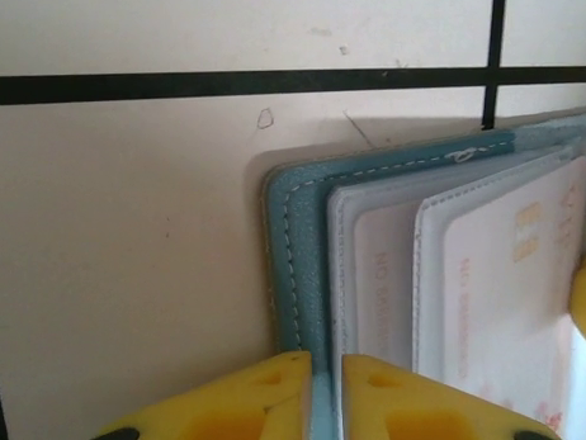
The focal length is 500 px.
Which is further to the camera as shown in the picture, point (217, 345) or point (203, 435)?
point (217, 345)

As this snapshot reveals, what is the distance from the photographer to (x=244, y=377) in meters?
0.081

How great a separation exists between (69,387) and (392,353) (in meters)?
0.059

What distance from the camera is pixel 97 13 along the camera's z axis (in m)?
0.072

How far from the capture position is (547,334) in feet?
0.388

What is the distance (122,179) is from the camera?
80mm

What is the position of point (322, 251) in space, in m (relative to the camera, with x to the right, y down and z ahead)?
(0.005, 0.006, 0.091)

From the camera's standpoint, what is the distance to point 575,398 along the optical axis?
0.136 metres

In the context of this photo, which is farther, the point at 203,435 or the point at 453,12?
the point at 453,12

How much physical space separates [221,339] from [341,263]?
1.07 inches

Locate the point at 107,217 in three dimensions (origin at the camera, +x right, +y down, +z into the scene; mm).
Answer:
(-29, 0, 81)

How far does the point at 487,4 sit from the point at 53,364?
0.343 feet

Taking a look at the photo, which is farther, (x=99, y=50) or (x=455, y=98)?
(x=455, y=98)

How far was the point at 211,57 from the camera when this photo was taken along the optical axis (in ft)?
0.262

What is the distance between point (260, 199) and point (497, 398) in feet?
0.236

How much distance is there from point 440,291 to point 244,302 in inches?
1.47

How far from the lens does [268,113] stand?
8.7cm

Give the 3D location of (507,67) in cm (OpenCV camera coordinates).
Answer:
(4.7, -3.3, 10.5)

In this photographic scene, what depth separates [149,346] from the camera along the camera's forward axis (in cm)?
9.1

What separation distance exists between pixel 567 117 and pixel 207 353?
0.315 ft

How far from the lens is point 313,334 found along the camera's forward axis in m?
0.095
